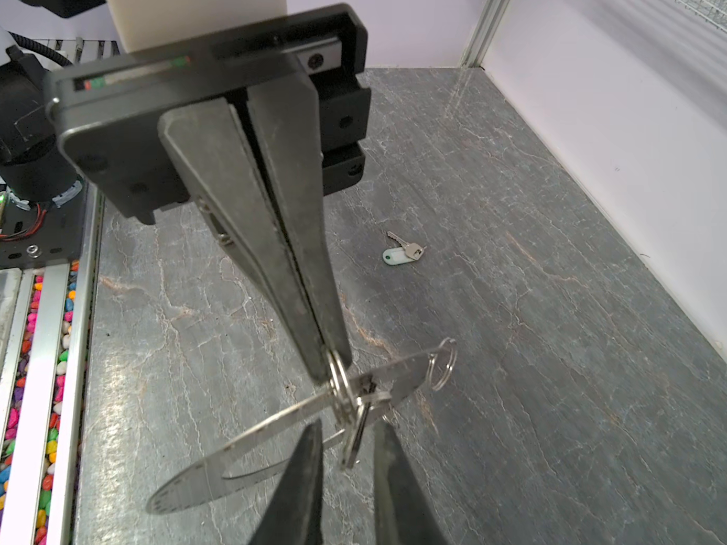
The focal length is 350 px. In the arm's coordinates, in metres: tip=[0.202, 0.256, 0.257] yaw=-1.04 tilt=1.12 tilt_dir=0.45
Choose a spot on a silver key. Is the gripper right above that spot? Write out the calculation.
Silver key: at (353, 442)
Where the gripper would land: (292, 501)
Error right in the image ≈ 0.003 m
Error up in the image ≈ 0.001 m
Image right, in the arm's axes = (cos(yaw), sin(yaw)) = (cos(-1.04), sin(-1.04)) = (0.506, -0.862)
Image up, in the arm's axes = (-sin(yaw), cos(yaw)) = (0.862, 0.506)
Move = error right · image right + error up · image up = 0.003 · (0.506, -0.862) + 0.001 · (0.862, 0.506) = (0.002, -0.002) m
New position = tip + move = (0.202, 0.256) + (0.002, -0.002) = (0.204, 0.254) m
Length of the move = √(0.002² + (-0.002)²) = 0.003 m
Lined up (within 0.02 m)? 0.003 < 0.02, so yes
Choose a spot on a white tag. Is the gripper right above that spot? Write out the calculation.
White tag: at (402, 254)
Where the gripper would land: (292, 501)
Error right in the image ≈ 0.119 m
Error up in the image ≈ 0.243 m
Image right, in the arm's axes = (cos(yaw), sin(yaw)) = (cos(-1.04), sin(-1.04)) = (0.506, -0.862)
Image up, in the arm's axes = (-sin(yaw), cos(yaw)) = (0.862, 0.506)
Move = error right · image right + error up · image up = 0.119 · (0.506, -0.862) + 0.243 · (0.862, 0.506) = (0.270, 0.020) m
New position = tip + move = (0.202, 0.256) + (0.270, 0.020) = (0.472, 0.276) m
Length of the move = √(0.270² + 0.020²) = 0.271 m
Lined up (within 0.02 m)? 0.271 ≥ 0.02, so no
